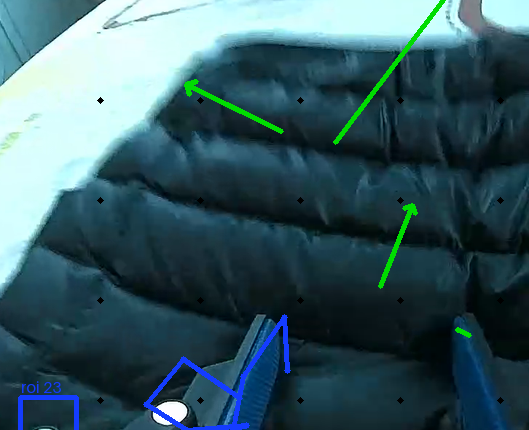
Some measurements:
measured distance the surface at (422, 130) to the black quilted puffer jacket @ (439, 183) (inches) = 1.1
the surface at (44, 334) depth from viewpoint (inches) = 6.0
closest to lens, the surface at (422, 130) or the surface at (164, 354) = surface at (164, 354)
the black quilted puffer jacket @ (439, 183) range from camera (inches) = 5.6
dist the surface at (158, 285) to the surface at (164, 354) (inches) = 1.1
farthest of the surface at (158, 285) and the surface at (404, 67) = surface at (404, 67)
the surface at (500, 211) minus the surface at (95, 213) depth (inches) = -2.1
